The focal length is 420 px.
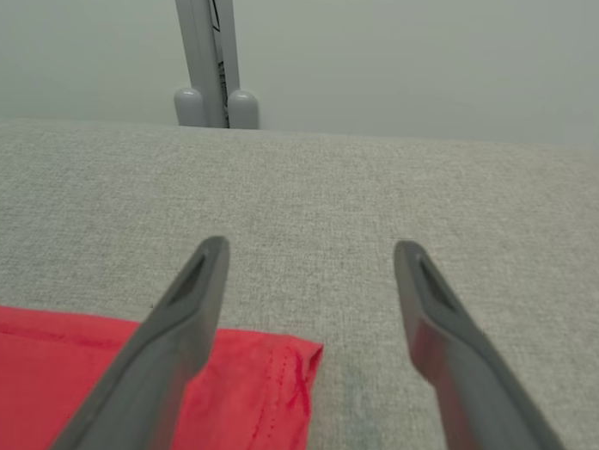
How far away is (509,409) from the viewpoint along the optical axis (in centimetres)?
6.3

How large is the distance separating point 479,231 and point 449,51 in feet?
1.140

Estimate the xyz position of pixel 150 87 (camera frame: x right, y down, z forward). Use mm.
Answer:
(-191, -178, 542)

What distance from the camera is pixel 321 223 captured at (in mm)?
204

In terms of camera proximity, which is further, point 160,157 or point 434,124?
point 434,124

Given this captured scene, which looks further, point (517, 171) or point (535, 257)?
point (517, 171)

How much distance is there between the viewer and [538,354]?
6.10 inches

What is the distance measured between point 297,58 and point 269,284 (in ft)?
1.290

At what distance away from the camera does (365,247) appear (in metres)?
0.192

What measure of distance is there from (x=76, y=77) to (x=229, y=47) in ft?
0.680

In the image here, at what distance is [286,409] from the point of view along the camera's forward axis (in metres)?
0.127

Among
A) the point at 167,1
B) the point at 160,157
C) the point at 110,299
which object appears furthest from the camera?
the point at 167,1

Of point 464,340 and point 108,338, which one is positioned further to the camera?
point 108,338

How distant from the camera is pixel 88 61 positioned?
52.5cm

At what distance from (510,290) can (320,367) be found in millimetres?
92

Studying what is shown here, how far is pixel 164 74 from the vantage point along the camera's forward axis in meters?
0.529

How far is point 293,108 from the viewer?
21.60 inches

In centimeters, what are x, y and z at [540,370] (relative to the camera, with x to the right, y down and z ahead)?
(9.0, 5.4, 15.0)

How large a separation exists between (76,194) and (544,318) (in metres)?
0.227

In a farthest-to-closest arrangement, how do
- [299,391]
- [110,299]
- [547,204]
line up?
1. [547,204]
2. [110,299]
3. [299,391]

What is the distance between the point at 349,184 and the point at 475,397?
172 millimetres

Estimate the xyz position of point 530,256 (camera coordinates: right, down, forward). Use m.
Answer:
(0.109, 0.015, 0.192)

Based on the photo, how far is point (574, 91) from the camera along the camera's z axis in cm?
48.6
